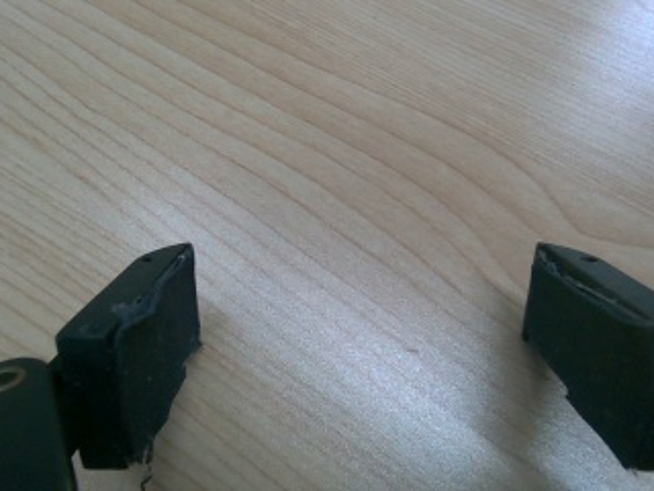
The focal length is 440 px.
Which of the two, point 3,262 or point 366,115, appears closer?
point 3,262

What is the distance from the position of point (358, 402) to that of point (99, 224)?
8.2 cm

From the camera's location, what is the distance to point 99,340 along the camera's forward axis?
60 millimetres

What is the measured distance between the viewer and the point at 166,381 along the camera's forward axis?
7.7cm

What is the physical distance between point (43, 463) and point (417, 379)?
0.239 feet

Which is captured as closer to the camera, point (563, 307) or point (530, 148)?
point (563, 307)

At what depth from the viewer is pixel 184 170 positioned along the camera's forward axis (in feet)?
0.414

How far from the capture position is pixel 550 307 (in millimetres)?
81

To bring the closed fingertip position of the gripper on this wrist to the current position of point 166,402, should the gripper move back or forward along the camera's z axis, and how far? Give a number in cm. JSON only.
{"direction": "back", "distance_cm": 3.6}

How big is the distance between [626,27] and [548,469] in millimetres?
154

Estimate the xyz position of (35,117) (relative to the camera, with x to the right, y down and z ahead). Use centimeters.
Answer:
(-9.0, -4.0, 13.6)

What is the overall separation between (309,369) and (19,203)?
92 mm

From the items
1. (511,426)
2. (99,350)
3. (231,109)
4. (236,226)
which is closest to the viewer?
(99,350)

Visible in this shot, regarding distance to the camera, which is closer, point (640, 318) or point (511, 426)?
point (640, 318)

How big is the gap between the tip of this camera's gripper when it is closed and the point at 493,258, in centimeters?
3.5

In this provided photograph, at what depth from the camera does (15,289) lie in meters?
0.109

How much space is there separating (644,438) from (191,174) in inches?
4.53

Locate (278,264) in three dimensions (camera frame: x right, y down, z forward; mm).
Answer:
(-12, 5, 112)

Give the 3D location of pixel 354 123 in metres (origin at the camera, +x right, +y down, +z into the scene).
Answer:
(0.008, -0.037, 0.135)

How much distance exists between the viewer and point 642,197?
0.123 m

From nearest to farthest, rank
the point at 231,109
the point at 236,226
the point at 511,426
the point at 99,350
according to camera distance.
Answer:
the point at 99,350
the point at 511,426
the point at 236,226
the point at 231,109

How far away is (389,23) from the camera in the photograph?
0.158 meters

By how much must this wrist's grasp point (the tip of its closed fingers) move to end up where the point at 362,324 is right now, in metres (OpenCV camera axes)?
(0.000, 0.010, -0.007)

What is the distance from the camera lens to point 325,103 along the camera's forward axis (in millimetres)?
139

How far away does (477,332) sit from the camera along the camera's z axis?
10.4 cm

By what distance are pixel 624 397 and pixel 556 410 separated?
0.109 ft

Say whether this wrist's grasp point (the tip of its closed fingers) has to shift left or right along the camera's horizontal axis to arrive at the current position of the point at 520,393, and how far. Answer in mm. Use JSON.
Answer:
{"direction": "right", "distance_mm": 34}
